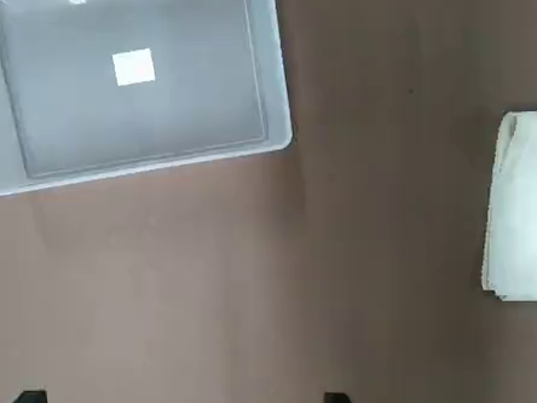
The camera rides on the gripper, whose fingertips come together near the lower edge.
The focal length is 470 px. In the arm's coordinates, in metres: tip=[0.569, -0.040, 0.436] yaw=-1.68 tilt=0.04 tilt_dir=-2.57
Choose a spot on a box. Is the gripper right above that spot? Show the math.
Box: at (278, 59)
Going straight down, the gripper lands at: (205, 234)
Offset right in the image ≈ 0.074 m
Offset up in the image ≈ 0.183 m
Image right, in the arm's axes = (cos(yaw), sin(yaw)) = (cos(-1.68), sin(-1.68)) = (-0.109, -0.994)
Image up, in the arm's axes = (-sin(yaw), cos(yaw)) = (0.994, -0.109)
Move = offset right × image right + offset up × image up = 0.074 × (-0.109, -0.994) + 0.183 × (0.994, -0.109) = (0.174, -0.094) m
New position = tip + move = (0.569, -0.040) + (0.174, -0.094) = (0.743, -0.134) m
Length of the move = √(0.174² + (-0.094)²) = 0.198 m
Lined up (within 0.02 m)? 0.198 ≥ 0.02, so no
